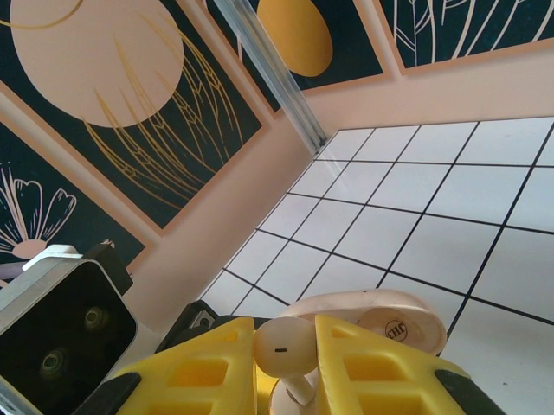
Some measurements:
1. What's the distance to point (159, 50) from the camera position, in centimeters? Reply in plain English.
Estimated at 60.5 centimeters.
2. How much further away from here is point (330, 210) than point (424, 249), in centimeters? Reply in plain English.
The gap is 16.1 centimeters.
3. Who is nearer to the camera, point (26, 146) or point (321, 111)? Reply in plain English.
Point (26, 146) is closer.
